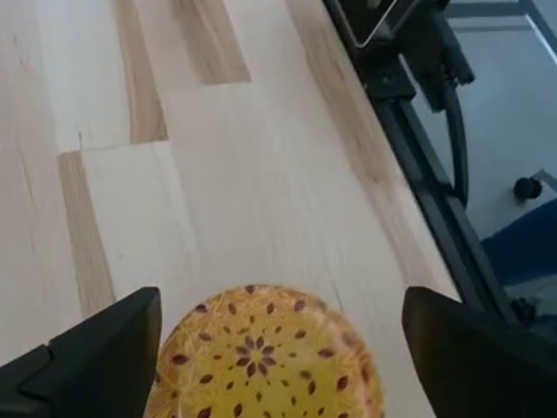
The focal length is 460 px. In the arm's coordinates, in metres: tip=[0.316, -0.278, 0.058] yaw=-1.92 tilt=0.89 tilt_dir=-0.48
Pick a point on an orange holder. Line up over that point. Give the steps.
Orange holder: pixel (268, 384)
Spot straight below the gripper: (272, 331)
Error right in the image ≈ -0.002 m
Error up in the image ≈ -0.013 m
Image right, in the arm's axes = (cos(yaw), sin(yaw)) = (cos(-1.92), sin(-1.92)) = (-0.342, -0.940)
Image up, in the arm's axes = (-sin(yaw), cos(yaw)) = (0.940, -0.342)
Move = error right × image right + error up × image up = -0.002 × (-0.342, -0.940) + (-0.013) × (0.940, -0.342) = (-0.012, 0.006) m
Goal = tip + move = (0.316, -0.278) + (-0.012, 0.006) = (0.304, -0.272) m
Distance to move = √((-0.012)² + 0.006²) = 0.013 m
Lined up before the move (within 0.02 m)? 0.013 < 0.02, so yes
